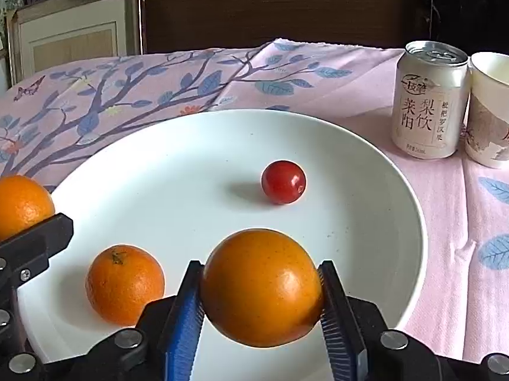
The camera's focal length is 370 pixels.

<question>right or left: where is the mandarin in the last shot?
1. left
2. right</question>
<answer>1</answer>
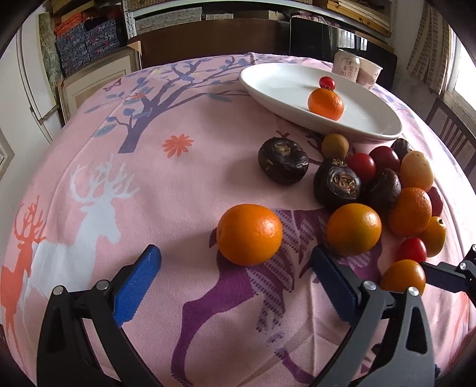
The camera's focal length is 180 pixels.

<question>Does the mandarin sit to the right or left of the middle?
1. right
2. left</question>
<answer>1</answer>
